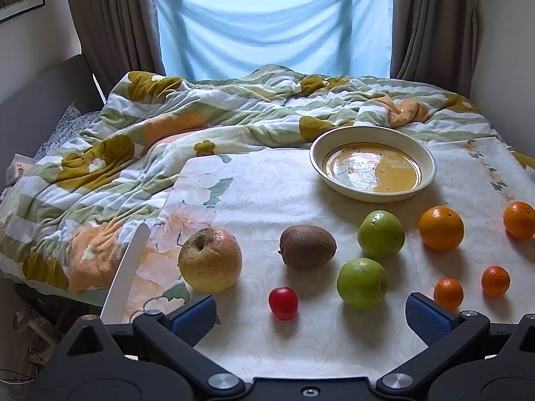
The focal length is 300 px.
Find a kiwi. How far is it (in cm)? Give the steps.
Pixel: (307, 246)
Edges: (279, 247), (336, 247)
Apparent span = 336 - 279 = 57 px
True span ~ 6.2 cm
Distance = focal length * true span / apparent span = 300 * 6.2 / 57 = 32.6 cm
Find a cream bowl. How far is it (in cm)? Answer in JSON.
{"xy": [344, 135], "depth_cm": 49.4}
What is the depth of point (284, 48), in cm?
137.5
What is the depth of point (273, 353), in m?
0.264
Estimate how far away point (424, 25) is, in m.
1.122
